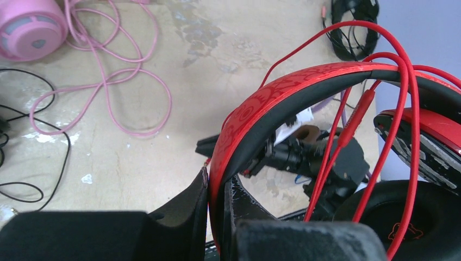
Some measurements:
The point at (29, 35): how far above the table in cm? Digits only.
7.7
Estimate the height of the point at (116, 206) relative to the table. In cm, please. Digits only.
0.0
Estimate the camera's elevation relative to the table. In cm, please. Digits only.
46.1
